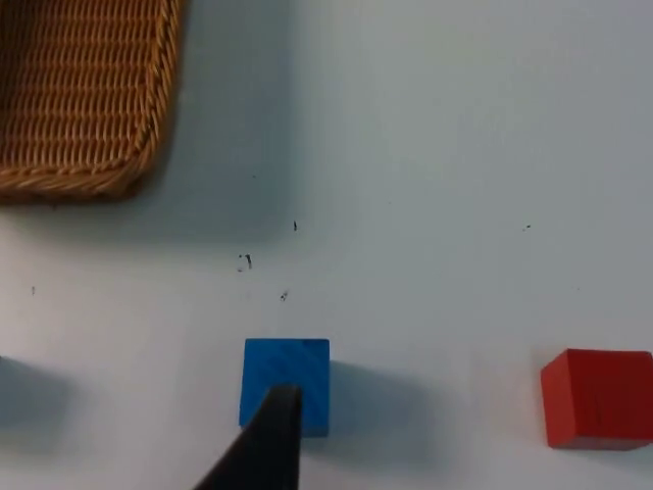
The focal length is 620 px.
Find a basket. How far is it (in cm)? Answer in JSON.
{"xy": [83, 92], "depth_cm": 48.8}
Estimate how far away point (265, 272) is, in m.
0.431
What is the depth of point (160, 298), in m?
0.424
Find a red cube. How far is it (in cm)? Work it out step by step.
Pixel: (597, 399)
Opposite edges: (596, 350), (596, 449)
Apparent span = 449 - 350 = 99 px
Actual span: about 5.8 cm
Depth = focal length * actual span / apparent span = 620 * 5.8 / 99 = 36.3 cm
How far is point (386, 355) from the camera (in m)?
0.405
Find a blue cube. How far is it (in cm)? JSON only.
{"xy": [297, 373], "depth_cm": 35.0}
